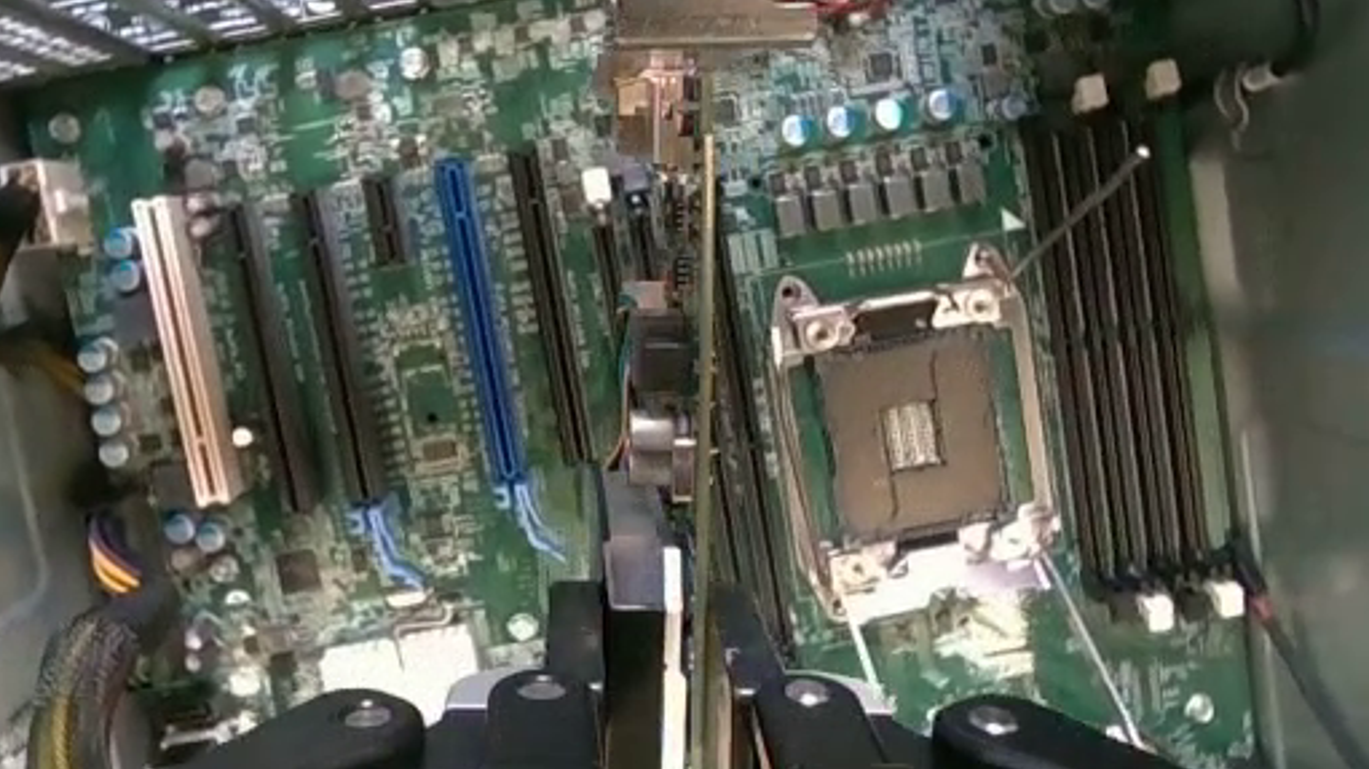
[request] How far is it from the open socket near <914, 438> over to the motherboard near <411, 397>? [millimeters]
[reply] About 145 mm, straight-line.
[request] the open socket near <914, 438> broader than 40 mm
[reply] yes
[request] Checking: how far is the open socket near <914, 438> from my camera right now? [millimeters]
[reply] I'd say 303 mm.
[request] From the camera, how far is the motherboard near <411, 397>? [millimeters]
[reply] I'd estimate 302 mm.
